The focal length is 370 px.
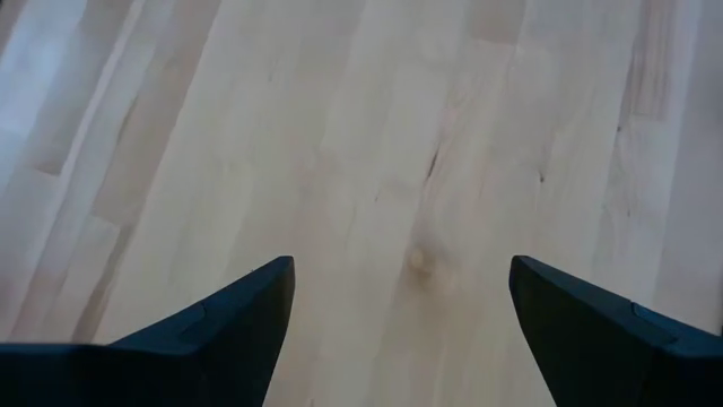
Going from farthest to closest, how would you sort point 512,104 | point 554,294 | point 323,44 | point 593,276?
point 323,44, point 512,104, point 593,276, point 554,294

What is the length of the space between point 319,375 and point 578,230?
0.235 m

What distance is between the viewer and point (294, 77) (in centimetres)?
33.2

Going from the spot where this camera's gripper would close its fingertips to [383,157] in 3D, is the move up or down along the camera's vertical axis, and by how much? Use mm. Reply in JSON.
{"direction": "up", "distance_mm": 61}

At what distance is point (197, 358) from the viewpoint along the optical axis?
58mm

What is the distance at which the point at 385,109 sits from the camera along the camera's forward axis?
1.045 ft

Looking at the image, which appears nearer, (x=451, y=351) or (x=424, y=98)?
(x=451, y=351)

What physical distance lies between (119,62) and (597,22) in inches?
17.45

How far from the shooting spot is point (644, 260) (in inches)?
10.94

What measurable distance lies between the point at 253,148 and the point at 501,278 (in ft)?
0.772

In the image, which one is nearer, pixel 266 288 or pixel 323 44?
pixel 266 288

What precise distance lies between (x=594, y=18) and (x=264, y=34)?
0.295 meters

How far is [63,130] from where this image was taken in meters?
0.347

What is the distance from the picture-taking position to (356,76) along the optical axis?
326mm

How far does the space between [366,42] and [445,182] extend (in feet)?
0.484

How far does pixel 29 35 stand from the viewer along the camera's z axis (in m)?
0.369

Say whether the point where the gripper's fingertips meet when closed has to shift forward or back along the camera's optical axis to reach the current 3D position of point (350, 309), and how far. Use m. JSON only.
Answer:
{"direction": "forward", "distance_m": 0.184}

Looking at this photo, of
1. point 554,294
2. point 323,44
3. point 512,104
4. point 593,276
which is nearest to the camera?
point 554,294

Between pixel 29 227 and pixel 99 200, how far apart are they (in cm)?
7.1

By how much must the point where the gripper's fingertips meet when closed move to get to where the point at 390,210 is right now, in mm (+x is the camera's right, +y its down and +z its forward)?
(11, -16, 194)

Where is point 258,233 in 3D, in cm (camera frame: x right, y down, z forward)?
(-9.1, 2.2, 31.2)

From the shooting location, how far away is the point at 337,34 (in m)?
0.335

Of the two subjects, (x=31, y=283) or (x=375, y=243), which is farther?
(x=31, y=283)

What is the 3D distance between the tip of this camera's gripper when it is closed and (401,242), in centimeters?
19.0

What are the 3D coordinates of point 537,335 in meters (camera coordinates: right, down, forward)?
(0.043, 0.032, 0.091)

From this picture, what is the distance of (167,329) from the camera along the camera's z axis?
6.4 centimetres

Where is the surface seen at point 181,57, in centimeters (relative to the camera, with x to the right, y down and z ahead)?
(-17.6, -14.4, 34.8)
